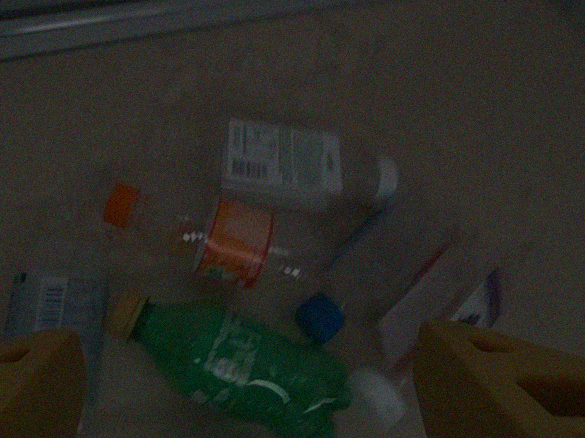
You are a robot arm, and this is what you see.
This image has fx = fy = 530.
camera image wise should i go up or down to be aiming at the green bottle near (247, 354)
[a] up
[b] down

b

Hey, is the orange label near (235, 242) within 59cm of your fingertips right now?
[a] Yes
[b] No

a

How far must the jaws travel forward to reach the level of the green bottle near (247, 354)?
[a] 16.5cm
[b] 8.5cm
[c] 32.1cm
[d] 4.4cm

a

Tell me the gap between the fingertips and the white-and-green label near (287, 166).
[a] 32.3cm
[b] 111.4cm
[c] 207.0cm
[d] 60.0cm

a

